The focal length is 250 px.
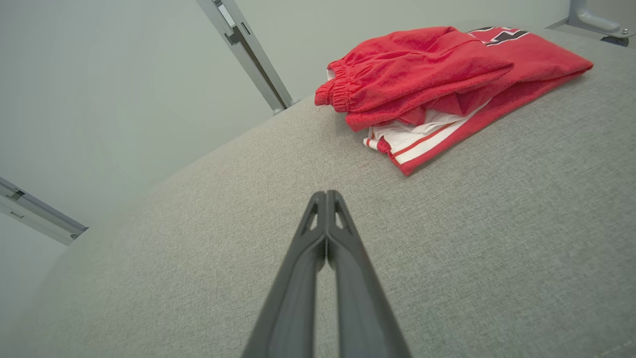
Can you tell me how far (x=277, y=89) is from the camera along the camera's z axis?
2.647ft

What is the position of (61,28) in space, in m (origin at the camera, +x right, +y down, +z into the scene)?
(-0.683, -0.401, 0.612)

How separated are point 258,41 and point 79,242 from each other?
67.3 cm

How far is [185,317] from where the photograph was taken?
239 mm

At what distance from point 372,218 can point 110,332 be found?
1.078ft

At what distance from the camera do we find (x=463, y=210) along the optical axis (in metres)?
0.189

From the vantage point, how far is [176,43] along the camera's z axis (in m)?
0.685

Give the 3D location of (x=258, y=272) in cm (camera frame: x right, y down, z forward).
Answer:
(-5.6, 9.0, 23.4)

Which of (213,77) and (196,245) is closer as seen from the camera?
(196,245)

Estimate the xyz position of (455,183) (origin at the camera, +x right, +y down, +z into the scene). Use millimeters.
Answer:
(116, 5, 204)

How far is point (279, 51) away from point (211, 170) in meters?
0.488

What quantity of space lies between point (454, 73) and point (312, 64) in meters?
0.636

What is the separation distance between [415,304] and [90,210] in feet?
4.171

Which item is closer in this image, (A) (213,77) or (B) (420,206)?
(B) (420,206)

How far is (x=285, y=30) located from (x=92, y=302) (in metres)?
0.740

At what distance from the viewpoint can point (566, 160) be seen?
0.177m

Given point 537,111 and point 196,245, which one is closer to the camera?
point 537,111

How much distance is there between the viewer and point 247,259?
24.9cm

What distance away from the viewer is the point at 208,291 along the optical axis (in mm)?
246

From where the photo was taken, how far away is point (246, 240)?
26.6 centimetres

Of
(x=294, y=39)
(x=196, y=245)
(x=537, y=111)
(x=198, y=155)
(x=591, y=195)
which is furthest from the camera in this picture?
(x=198, y=155)

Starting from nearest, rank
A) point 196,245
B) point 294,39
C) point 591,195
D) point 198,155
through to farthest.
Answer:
point 591,195, point 196,245, point 294,39, point 198,155

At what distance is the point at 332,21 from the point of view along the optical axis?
703mm
